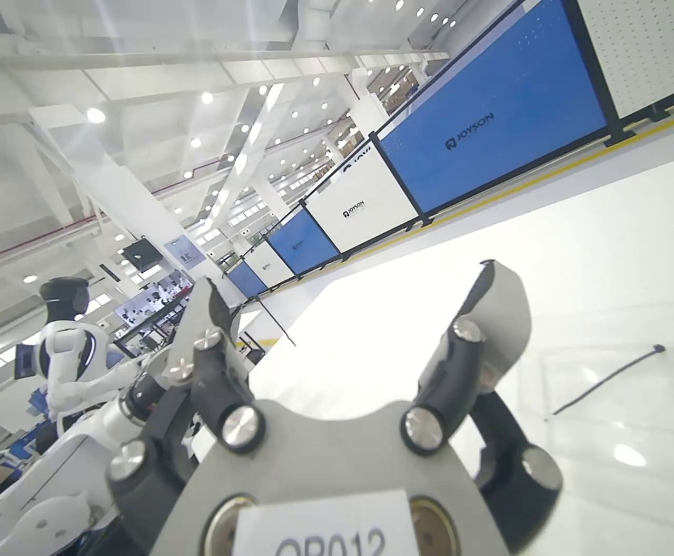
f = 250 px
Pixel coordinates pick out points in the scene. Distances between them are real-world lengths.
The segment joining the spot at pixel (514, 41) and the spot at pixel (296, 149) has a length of 16.6 ft.
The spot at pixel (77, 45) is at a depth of 8.4 ft.
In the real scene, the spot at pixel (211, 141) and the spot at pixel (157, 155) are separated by 3.4 ft, point to point.
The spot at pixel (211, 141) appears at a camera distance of 15.7 ft.
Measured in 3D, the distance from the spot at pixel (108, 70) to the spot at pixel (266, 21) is 7.8 ft.
